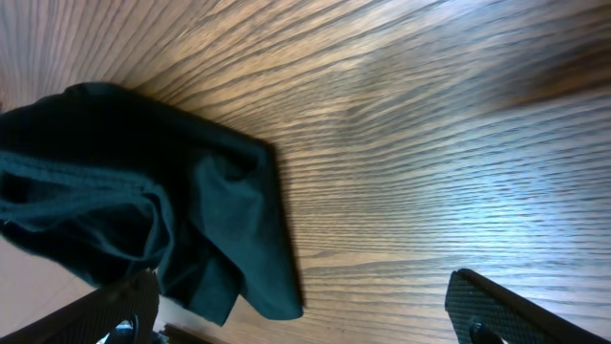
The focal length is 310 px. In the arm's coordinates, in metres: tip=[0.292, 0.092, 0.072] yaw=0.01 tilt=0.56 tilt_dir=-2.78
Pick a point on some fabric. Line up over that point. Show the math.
Fabric: at (138, 187)
Going straight down, the gripper lands at: (388, 158)
Gap right in the image: about -0.130 m
Gap up in the image: about -0.033 m
Image right, in the arm's axes = (cos(yaw), sin(yaw)) = (cos(0.01), sin(0.01)) = (1.000, 0.010)
Image up, in the arm's axes = (-sin(yaw), cos(yaw)) = (-0.010, 1.000)
Move = gap right * image right + gap up * image up = -0.130 * (1.000, 0.010) + (-0.033) * (-0.010, 1.000) = (-0.130, -0.034) m
Target = tip + move = (0.292, 0.092) + (-0.130, -0.034) = (0.162, 0.058) m
Distance to move = sqrt((-0.130)^2 + (-0.034)^2) = 0.134 m
Lined up to begin with (within 0.02 m)? 0.134 >= 0.02, so no
